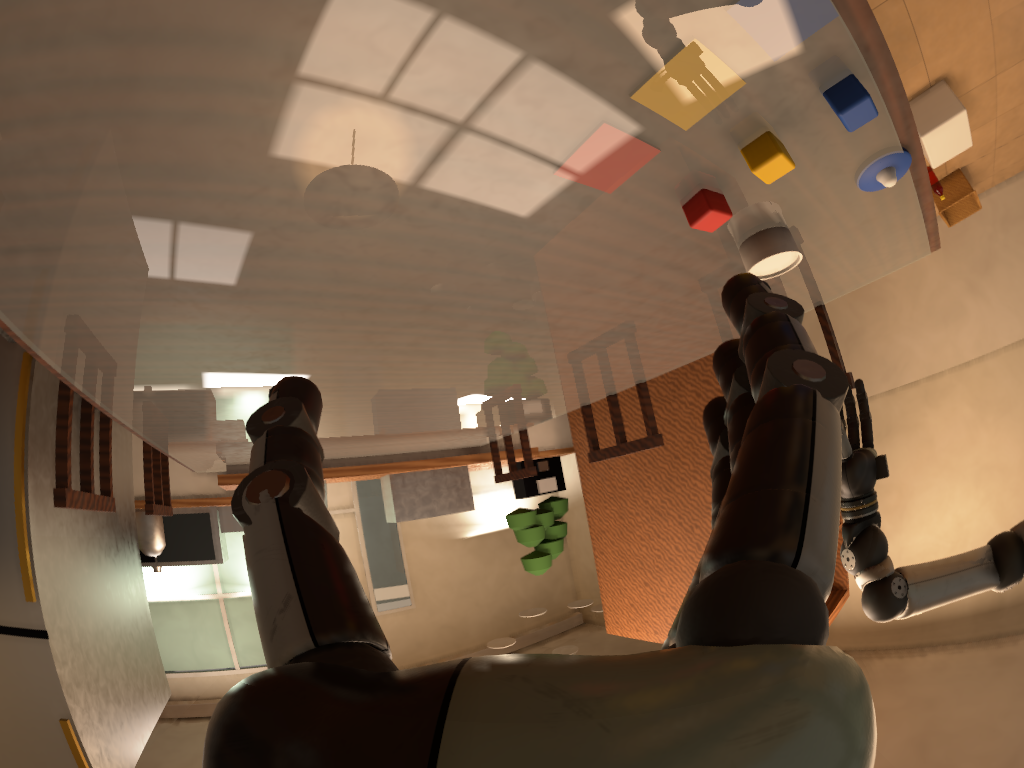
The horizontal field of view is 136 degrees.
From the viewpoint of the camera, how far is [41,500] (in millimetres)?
783

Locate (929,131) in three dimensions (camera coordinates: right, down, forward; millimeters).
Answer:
(1688, -1021, 930)

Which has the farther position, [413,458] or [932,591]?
[413,458]

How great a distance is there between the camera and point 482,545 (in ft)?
16.721

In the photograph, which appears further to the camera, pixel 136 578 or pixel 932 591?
pixel 136 578

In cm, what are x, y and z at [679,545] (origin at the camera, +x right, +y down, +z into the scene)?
(107.6, 103.8, 249.9)

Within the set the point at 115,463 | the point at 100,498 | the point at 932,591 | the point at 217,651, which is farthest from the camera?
the point at 217,651

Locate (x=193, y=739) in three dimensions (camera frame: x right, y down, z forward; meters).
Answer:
(-2.957, 3.300, 2.223)

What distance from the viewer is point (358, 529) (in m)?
4.373

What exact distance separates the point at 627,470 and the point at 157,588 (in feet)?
15.265

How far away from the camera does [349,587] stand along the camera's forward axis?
7.0 centimetres

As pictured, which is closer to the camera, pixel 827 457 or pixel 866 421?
pixel 827 457

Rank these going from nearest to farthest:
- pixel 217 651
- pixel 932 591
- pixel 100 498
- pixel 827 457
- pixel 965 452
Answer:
pixel 827 457
pixel 932 591
pixel 100 498
pixel 965 452
pixel 217 651

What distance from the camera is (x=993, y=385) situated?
64.04 inches

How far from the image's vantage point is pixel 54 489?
0.635 m

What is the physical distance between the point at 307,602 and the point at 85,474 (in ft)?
4.826

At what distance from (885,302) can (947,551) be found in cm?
196.4

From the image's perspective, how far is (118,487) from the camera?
155.1 cm

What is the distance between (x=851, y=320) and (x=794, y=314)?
3641 mm

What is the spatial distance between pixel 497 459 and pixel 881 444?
2932 millimetres

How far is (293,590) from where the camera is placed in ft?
0.208

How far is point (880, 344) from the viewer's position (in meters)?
2.414

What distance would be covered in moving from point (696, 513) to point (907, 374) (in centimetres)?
197.9
